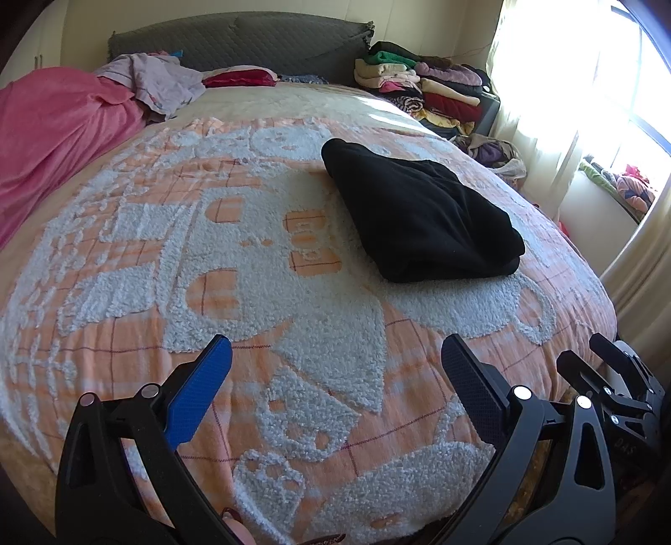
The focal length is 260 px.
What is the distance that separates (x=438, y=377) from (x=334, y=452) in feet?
0.317

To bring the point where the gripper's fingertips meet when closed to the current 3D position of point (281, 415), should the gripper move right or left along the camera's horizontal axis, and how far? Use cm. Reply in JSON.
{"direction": "left", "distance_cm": 3.3}

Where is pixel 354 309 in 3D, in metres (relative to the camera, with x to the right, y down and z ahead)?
(0.015, 0.033, 0.202)

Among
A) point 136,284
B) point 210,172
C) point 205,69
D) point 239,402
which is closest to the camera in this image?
point 239,402

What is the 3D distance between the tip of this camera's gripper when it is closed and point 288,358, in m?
0.054

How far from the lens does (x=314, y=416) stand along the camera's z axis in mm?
145

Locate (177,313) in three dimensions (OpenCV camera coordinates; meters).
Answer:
(-0.120, 0.035, 0.168)

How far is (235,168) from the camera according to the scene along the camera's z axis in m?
0.346

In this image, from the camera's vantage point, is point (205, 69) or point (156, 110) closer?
point (156, 110)

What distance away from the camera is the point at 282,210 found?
28.8 centimetres

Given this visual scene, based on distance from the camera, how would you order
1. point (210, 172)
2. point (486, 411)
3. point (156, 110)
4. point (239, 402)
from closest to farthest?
point (486, 411) < point (239, 402) < point (210, 172) < point (156, 110)

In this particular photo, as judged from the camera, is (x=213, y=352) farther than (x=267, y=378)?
No

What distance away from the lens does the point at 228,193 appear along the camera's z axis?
11.75 inches

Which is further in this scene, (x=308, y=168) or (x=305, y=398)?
(x=308, y=168)

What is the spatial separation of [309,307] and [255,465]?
123 millimetres

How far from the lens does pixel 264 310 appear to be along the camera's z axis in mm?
189

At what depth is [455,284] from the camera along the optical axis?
0.244 meters

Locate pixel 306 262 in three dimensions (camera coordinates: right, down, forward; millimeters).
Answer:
(-26, -4, 234)

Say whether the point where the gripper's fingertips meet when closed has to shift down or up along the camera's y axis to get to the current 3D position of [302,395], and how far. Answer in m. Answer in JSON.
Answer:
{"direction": "down", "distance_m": 0.048}

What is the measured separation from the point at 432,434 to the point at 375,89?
6.197 feet

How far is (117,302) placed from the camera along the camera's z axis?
0.518ft

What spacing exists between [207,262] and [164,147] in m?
0.363

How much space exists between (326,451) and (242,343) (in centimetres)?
9.2

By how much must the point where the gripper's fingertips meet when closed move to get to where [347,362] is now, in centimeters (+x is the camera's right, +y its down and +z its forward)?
(0.9, 3.1, 4.2)

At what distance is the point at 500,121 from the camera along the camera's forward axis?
142.9 cm

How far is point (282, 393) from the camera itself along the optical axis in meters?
0.149

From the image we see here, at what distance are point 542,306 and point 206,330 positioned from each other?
366 mm
